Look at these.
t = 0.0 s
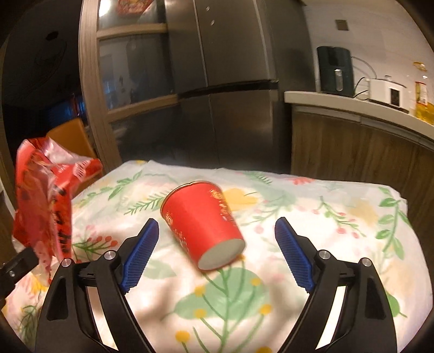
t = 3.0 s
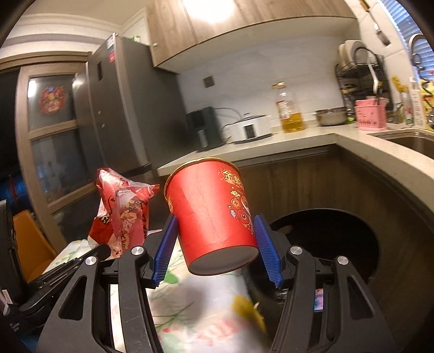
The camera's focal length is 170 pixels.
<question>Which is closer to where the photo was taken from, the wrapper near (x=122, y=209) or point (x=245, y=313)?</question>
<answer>the wrapper near (x=122, y=209)</answer>
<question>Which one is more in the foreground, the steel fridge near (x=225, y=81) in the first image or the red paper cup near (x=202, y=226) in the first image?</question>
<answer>the red paper cup</answer>
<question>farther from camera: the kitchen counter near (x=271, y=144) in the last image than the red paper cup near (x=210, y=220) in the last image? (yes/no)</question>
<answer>yes</answer>
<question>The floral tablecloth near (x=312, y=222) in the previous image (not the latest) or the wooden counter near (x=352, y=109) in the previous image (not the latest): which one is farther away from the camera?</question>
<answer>the wooden counter</answer>
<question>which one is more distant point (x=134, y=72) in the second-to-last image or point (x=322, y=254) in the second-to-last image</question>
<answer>point (x=134, y=72) in the second-to-last image</answer>
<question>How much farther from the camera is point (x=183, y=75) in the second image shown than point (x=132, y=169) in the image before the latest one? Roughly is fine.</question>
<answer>868 mm</answer>
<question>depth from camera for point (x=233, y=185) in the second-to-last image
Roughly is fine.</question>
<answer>301 mm</answer>
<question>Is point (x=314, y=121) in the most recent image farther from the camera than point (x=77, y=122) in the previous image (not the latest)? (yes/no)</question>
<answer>yes</answer>
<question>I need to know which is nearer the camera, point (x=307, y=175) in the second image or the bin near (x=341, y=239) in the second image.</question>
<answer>the bin near (x=341, y=239) in the second image</answer>
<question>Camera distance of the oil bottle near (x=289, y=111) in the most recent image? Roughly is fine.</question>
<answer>934 mm</answer>
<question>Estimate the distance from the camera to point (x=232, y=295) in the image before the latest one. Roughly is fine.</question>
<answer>128 mm</answer>
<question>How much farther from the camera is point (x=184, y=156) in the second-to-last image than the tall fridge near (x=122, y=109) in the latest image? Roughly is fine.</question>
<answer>508 mm</answer>
